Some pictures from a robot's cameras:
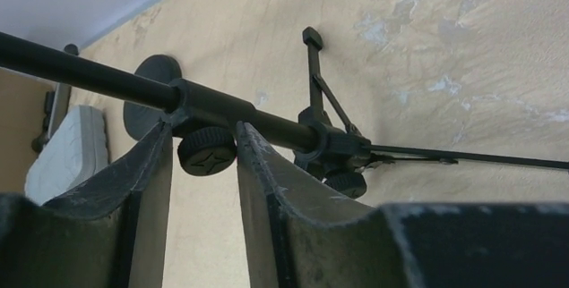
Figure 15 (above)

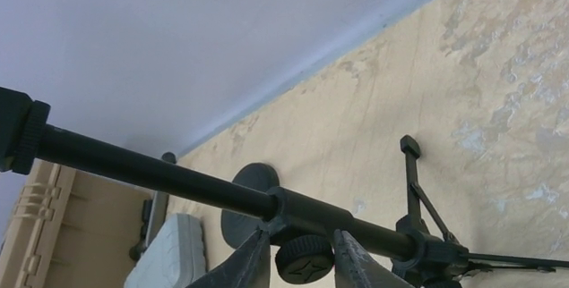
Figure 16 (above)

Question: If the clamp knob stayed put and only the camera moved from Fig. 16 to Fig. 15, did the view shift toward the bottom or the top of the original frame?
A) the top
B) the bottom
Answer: B) the bottom

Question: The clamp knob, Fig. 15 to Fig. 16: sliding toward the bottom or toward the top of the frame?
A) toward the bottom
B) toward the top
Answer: A) toward the bottom

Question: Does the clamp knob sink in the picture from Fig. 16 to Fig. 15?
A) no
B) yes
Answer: A) no

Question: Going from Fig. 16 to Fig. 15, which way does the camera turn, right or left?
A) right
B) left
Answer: A) right

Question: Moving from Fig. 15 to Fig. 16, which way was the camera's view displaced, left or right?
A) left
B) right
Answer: A) left

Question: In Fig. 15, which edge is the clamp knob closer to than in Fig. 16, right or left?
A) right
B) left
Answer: B) left

